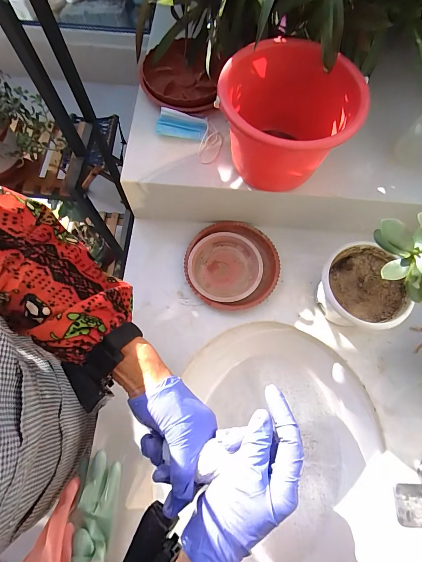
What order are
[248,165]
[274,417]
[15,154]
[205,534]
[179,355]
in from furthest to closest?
[15,154], [179,355], [248,165], [274,417], [205,534]

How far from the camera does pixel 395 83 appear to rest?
557 mm

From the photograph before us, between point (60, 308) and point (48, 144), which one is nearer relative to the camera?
point (60, 308)

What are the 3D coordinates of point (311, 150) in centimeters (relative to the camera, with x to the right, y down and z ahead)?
(12.3, -16.1, 36.9)

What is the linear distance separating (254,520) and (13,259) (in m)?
0.320

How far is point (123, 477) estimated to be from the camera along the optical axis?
1.509 feet

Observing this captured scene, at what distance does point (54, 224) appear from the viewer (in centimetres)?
34.4

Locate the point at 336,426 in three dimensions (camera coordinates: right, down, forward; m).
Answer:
(0.251, 0.292, 0.602)

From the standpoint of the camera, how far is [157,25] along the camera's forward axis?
0.609 metres

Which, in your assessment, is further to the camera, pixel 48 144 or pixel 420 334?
pixel 48 144

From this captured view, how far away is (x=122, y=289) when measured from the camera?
1.150ft

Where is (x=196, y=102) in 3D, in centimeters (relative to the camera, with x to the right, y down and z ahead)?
(-2.6, -31.5, 52.9)

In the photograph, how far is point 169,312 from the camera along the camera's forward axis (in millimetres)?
544

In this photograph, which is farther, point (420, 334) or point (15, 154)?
point (15, 154)

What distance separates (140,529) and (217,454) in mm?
99

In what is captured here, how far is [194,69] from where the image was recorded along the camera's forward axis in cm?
57.9

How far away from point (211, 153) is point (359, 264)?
0.310m

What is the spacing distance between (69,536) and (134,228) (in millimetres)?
498

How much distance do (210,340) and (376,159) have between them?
0.579 m

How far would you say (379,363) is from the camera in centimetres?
52.4

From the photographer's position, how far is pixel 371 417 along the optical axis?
1.646ft

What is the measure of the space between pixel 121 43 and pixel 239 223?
1.556 meters

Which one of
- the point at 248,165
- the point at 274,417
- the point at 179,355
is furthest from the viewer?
the point at 179,355
